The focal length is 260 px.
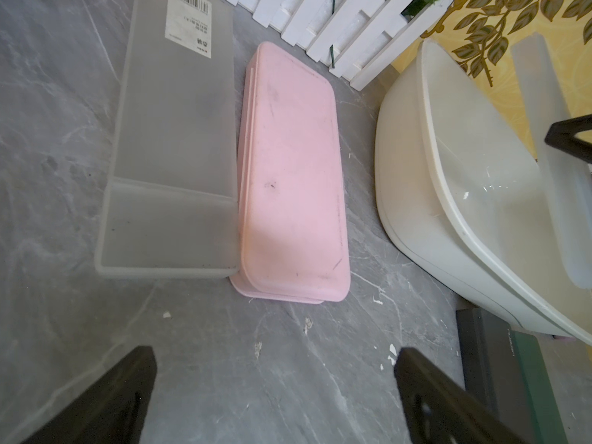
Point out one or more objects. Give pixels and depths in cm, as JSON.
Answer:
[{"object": "table", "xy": [2, 154], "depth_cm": 11.2}, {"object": "pink case", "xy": [292, 173], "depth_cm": 18.8}]

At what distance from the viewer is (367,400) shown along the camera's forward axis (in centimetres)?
20.5

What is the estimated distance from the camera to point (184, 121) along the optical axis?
0.501 feet

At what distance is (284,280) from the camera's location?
0.157 m

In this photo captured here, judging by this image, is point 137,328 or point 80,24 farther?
point 80,24

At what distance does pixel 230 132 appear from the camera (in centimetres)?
17.2

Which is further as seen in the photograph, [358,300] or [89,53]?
[358,300]

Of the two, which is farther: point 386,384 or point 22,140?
point 386,384

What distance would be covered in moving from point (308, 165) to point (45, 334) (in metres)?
0.179

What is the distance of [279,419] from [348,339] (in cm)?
7.8

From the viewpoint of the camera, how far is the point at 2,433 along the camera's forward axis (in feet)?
0.298

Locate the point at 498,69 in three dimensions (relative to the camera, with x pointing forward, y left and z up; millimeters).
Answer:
(483, -352, 251)

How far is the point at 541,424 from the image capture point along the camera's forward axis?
1.015 feet

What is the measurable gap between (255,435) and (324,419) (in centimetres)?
5.3

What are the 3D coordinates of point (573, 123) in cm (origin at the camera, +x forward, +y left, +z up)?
(21.3, -20.7, 7.0)

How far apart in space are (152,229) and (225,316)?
6.9cm

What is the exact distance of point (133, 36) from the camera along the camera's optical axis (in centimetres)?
14.8

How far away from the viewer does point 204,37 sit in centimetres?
18.0
